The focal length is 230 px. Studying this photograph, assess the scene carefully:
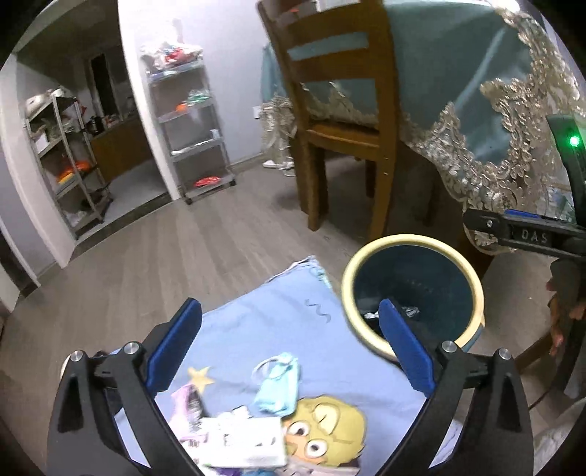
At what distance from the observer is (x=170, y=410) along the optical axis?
0.24 m

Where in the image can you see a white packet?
(242,441)

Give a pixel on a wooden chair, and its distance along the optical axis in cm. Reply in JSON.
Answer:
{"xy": [341, 121], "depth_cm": 57.8}

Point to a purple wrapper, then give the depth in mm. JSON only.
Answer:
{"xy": [189, 405], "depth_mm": 227}

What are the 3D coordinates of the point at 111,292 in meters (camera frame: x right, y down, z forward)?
(-0.841, 0.247, 0.793)

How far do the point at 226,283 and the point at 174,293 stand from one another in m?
0.22

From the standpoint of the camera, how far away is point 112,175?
7.715 ft

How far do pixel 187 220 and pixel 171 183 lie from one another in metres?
0.40

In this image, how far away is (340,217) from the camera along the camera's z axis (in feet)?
3.10

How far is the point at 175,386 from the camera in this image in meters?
0.27

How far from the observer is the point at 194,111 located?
1152 mm

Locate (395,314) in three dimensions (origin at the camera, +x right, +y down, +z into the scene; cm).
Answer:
(4.7, 3.4, 9.1)

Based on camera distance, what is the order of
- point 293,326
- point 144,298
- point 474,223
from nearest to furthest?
point 474,223 < point 293,326 < point 144,298

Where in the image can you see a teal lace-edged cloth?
(487, 121)

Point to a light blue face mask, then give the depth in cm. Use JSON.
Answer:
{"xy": [278, 385], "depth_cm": 24.8}

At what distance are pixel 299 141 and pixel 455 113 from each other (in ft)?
1.80

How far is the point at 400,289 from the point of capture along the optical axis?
48.6 cm

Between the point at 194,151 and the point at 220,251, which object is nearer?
the point at 220,251

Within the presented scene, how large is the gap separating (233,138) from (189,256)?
92.5cm

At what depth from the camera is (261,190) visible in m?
1.26

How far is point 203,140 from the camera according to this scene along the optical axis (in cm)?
120.5

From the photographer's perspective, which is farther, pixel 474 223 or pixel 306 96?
pixel 306 96

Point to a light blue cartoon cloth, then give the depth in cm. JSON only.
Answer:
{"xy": [286, 322], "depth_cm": 34.8}
